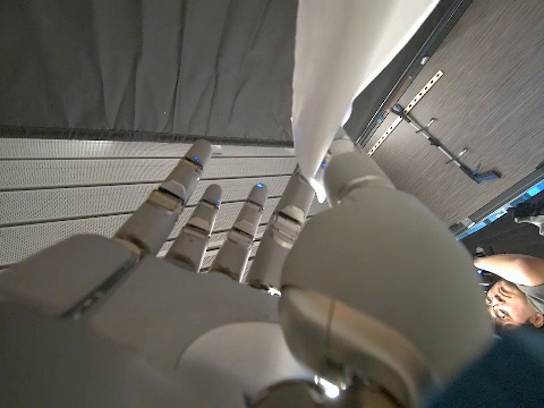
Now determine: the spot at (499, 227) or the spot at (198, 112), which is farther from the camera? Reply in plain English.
Farther: the spot at (499, 227)
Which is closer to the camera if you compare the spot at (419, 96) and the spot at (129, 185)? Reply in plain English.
The spot at (129, 185) is nearer.
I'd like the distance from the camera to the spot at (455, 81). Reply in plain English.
6.4 feet or so.
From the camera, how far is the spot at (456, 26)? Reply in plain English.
I'd estimate 6.3 feet.
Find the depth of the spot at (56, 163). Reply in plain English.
The depth is 4.4 feet.
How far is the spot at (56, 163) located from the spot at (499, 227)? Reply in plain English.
I get 9.2 feet.
